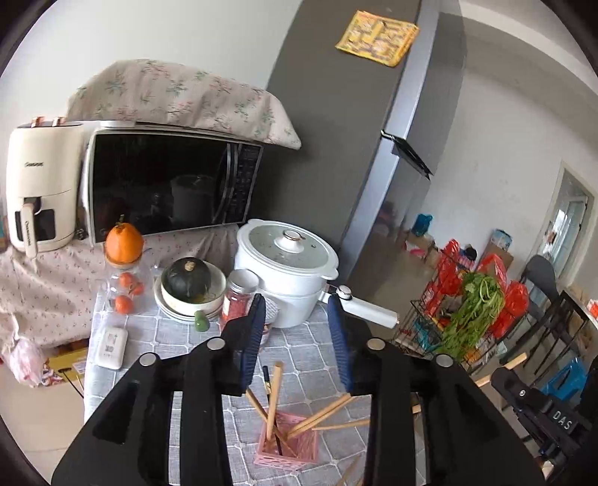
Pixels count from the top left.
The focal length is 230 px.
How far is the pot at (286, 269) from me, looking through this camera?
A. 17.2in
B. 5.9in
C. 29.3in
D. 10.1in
A.
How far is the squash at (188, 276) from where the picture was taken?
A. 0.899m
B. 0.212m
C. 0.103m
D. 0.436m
D.
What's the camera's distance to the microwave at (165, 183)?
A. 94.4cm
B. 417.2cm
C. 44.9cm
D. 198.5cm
C.
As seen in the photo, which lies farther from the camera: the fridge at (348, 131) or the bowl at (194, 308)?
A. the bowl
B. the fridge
B.
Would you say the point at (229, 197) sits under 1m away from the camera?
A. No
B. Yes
B.
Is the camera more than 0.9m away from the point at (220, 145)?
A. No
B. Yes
A.
